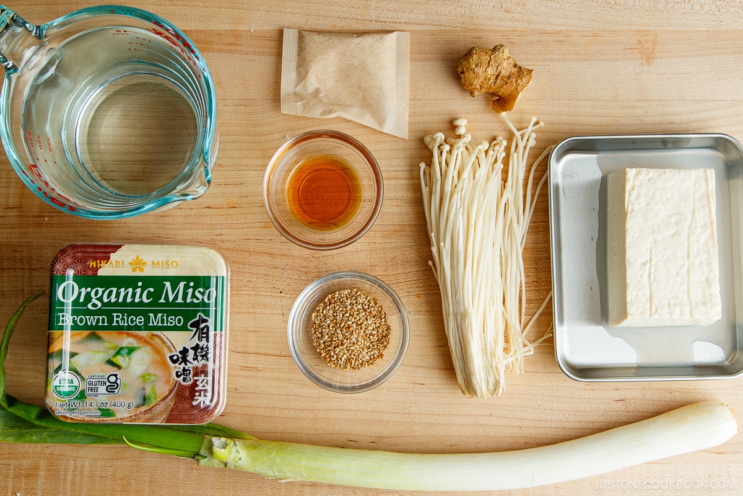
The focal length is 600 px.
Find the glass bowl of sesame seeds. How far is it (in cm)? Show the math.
Position in the image: (348, 332)
Edges: (334, 272), (361, 390)
Apparent span = √((361 - 334)² + (390 - 272)²) = 121 px
Physical span ≈ 7.3 cm
Depth = focal length × physical span / apparent span = 600 × 7.3 / 121 = 36.2 cm
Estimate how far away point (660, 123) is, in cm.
36.8
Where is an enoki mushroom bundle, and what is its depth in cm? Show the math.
Position in the image: (483, 250)
Edges: (463, 119), (487, 395)
Apparent span = √((487 - 463)² + (395 - 119)²) = 277 px
Physical span ≈ 16.8 cm
Depth = focal length × physical span / apparent span = 600 × 16.8 / 277 = 36.4 cm
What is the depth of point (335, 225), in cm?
36.4
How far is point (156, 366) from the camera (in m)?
0.340
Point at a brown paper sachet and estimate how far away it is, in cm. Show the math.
Position in the image: (348, 78)
Edges: (282, 64), (408, 90)
Apparent span = √((408 - 282)² + (90 - 64)²) = 129 px
Physical span ≈ 7.8 cm
Depth = focal length × physical span / apparent span = 600 × 7.8 / 129 = 36.3 cm
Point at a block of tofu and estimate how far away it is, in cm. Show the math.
Position in the image: (662, 248)
Edges: (659, 170), (665, 324)
Apparent span = √((665 - 659)² + (324 - 170)²) = 154 px
Physical span ≈ 9.0 cm
Depth = focal length × physical span / apparent span = 600 × 9.0 / 154 = 35.1 cm
